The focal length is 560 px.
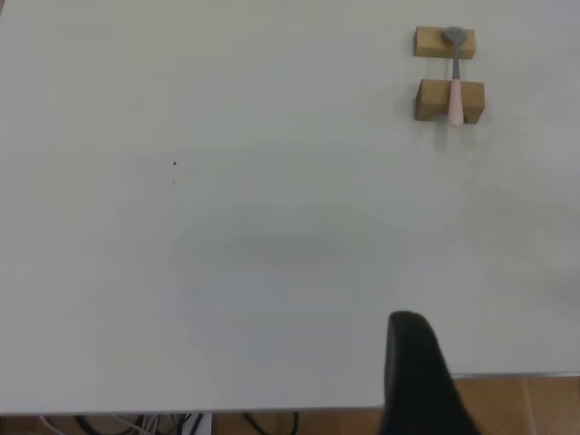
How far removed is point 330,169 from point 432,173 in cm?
10.1

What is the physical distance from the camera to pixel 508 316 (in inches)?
19.16

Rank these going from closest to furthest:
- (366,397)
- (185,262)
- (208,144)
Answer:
(366,397) → (185,262) → (208,144)

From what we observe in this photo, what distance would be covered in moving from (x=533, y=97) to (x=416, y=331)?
1.801 ft

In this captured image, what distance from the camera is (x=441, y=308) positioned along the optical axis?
1.612 feet

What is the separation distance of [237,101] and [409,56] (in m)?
0.194

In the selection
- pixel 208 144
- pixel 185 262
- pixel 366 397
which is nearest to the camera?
pixel 366 397

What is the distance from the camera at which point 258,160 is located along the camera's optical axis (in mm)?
561

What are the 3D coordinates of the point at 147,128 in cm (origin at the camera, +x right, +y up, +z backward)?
(-14.6, 9.2, -58.0)

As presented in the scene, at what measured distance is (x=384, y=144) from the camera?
56.6cm

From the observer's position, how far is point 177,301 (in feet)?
1.638

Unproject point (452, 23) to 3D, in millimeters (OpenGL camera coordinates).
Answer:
(182, 219, -634)

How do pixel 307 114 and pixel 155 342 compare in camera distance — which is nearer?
pixel 155 342

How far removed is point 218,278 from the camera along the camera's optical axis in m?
0.508

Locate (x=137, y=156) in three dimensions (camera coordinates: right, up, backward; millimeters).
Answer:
(-154, 62, -566)

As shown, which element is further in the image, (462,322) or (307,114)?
(307,114)

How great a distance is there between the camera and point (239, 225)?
530mm

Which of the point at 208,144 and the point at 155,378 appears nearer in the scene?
the point at 155,378

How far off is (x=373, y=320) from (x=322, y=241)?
0.087m

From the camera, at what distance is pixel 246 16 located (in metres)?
0.644

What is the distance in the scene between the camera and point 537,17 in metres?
0.634

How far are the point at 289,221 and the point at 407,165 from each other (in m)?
0.133

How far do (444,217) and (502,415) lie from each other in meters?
0.966
